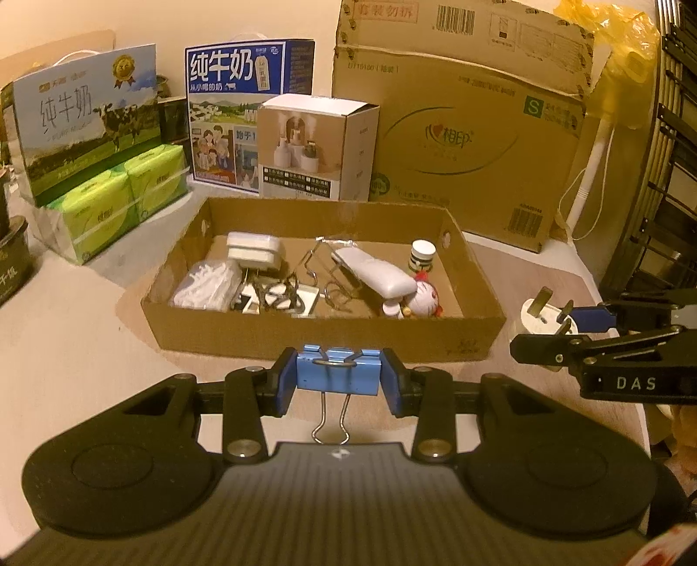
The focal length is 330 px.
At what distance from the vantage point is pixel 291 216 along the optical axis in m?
0.439

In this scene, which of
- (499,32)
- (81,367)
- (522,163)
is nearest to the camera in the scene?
(81,367)

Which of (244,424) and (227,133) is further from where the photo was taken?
(227,133)

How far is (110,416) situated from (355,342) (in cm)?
23.4

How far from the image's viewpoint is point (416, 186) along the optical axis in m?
0.516

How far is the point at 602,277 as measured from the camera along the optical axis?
85.5cm

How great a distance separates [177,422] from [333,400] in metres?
0.221

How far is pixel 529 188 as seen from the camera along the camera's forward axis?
441mm

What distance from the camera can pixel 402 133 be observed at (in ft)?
1.539

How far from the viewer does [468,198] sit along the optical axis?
19.37 inches

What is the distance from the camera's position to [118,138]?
0.416 meters

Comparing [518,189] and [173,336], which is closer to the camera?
[173,336]

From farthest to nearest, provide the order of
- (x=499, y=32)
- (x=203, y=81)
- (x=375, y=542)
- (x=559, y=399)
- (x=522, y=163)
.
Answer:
(x=203, y=81), (x=522, y=163), (x=499, y=32), (x=559, y=399), (x=375, y=542)

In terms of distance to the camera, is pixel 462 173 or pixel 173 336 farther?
pixel 462 173

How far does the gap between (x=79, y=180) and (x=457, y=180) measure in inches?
23.99

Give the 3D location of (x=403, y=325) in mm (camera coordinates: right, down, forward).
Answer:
(54, 41, 269)

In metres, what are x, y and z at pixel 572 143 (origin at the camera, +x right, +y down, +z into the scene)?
(0.355, -0.201, 0.371)

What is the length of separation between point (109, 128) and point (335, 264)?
435 millimetres

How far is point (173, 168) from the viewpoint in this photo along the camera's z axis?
499 millimetres

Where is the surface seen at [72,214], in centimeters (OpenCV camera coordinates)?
(-37.0, -8.4, 32.9)

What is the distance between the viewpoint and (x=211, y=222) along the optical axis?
0.434m

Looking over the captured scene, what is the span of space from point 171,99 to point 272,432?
0.626m

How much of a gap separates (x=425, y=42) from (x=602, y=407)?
1.768 feet
